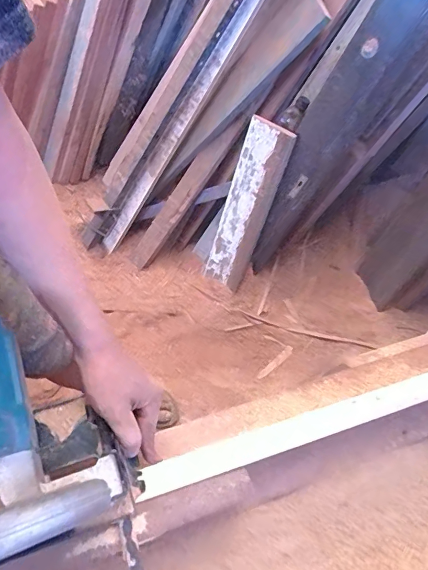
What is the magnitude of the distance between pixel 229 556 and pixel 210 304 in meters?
0.964

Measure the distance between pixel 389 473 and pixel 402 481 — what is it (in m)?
0.029

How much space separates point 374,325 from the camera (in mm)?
1477

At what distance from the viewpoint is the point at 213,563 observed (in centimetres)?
58.1

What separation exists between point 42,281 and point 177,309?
1125 millimetres

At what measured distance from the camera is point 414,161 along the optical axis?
1474 mm

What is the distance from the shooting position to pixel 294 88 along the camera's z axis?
121.0cm

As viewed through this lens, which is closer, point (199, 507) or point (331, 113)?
point (199, 507)

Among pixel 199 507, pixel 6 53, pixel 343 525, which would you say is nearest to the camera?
pixel 6 53

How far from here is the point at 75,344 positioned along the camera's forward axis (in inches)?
16.27

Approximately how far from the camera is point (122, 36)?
1347mm

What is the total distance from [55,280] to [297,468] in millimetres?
444

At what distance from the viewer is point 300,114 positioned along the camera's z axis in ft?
3.748

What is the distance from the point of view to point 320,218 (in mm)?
1638

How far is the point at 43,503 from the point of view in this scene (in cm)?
33.2

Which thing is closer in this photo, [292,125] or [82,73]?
[292,125]

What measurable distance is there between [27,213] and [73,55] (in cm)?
129.2

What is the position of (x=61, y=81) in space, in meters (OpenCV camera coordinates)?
(-0.555, -0.740, 1.462)

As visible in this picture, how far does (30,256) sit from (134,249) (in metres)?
1.220

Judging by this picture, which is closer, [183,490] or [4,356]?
[4,356]

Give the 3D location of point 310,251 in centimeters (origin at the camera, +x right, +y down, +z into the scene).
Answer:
(35.7, -13.1, 162.7)

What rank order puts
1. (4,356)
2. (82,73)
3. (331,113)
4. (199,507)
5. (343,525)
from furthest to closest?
(82,73) → (331,113) → (343,525) → (199,507) → (4,356)

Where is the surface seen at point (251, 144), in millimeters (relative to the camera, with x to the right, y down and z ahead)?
(105, -404, 1200)
